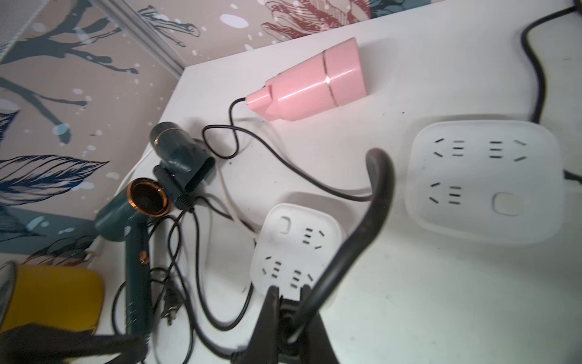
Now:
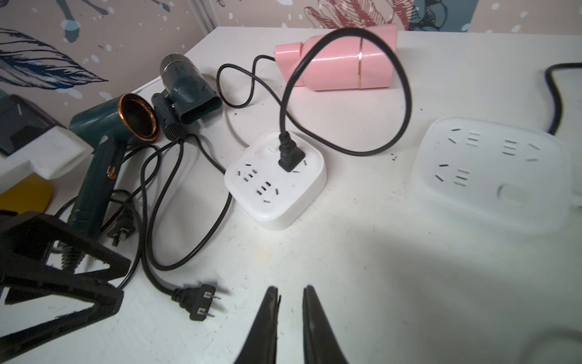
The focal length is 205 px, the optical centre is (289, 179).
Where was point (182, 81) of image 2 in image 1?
[175, 153]
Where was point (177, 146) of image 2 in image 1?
[190, 214]
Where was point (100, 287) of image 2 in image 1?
out of view
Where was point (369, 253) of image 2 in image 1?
[387, 282]
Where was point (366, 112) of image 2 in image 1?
[350, 130]
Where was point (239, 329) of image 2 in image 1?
out of view
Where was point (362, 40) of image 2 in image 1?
[325, 64]
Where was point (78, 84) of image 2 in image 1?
[86, 176]
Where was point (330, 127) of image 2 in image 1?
[320, 156]
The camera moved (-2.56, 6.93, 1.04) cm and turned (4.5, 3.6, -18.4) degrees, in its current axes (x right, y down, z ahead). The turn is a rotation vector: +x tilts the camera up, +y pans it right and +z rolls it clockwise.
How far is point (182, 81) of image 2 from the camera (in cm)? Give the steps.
Match in image 1: (175, 153)
Lens distortion: small, but non-square pixels can throw off triangulation
Estimated depth ≈ 32.3 cm
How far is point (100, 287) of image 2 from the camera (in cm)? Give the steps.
Match in image 1: out of view, so can't triangulate
Estimated depth ≈ 14.5 cm
